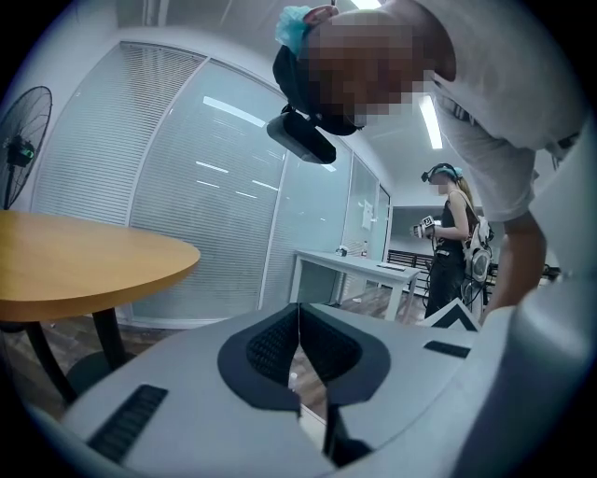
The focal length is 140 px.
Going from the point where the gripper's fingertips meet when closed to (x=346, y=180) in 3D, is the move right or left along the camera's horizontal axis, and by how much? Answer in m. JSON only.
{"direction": "right", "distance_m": 0.685}

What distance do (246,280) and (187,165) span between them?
101.8cm

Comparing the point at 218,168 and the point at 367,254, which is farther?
the point at 367,254

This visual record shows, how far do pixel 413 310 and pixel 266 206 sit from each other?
3167mm

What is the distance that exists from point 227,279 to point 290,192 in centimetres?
97.0

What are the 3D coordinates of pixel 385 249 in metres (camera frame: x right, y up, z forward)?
(2.180, -0.323, 3.190)

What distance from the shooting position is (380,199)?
109.52 inches

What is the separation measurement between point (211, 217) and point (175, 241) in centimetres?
42.6

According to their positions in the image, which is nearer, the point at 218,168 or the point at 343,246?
the point at 218,168

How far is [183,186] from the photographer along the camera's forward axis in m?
0.791

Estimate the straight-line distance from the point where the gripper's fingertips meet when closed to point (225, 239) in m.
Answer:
1.077

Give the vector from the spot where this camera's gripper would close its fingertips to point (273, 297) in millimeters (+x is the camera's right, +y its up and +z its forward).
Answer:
(-254, -550, 1216)

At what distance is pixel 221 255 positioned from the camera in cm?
100.7

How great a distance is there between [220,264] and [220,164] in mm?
775

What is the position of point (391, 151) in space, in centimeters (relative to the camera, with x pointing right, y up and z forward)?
(240.7, 221.4, 294.0)

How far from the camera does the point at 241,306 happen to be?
44.39 inches

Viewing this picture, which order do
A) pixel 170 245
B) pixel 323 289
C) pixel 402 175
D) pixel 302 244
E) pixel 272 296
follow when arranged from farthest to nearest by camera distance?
pixel 402 175 > pixel 323 289 > pixel 302 244 > pixel 272 296 > pixel 170 245

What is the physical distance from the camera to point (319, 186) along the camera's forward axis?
157.1 cm

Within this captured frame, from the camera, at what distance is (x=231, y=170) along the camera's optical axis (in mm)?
990

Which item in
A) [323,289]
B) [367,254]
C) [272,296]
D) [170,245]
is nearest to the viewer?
[170,245]

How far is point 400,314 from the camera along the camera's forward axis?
1.915 meters

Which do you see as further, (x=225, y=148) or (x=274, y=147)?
(x=274, y=147)

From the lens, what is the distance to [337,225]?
5.984 feet

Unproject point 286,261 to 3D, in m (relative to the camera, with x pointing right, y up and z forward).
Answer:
(-0.117, -0.250, 1.385)

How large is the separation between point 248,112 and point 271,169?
23.10 inches

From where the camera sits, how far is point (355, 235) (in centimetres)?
215.7

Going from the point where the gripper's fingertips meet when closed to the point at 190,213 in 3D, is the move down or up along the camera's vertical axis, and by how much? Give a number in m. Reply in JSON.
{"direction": "up", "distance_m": 0.219}
